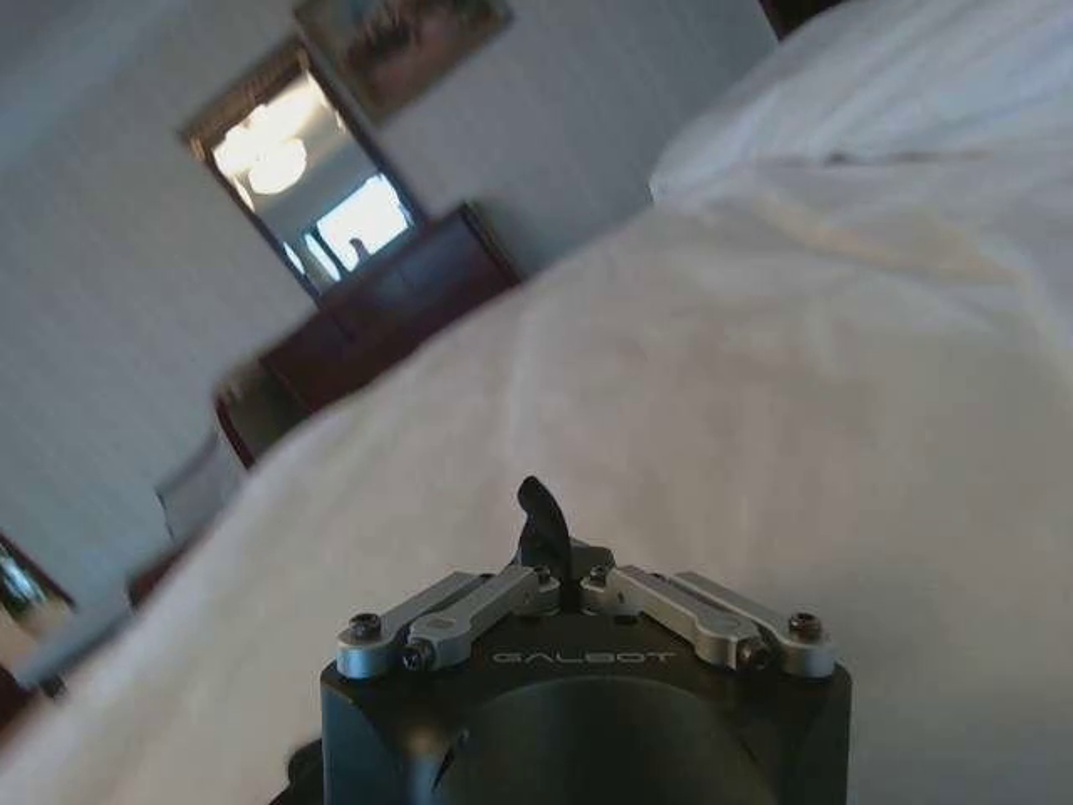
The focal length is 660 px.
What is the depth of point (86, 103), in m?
3.015
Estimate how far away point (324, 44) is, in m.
2.949
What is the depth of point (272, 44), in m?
2.953
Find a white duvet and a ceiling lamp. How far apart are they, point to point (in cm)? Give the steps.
White duvet: pixel (792, 389), depth: about 32.8 cm
Ceiling lamp: pixel (277, 168), depth: about 309.1 cm
Offset in the image plane: about 173.7 cm
Depth offset = 309.1 - 32.8 = 276.3 cm
Total distance = sqrt(offset in the image plane^2 + depth offset^2) = sqrt(173.7^2 + 276.3^2) = 326.4 cm
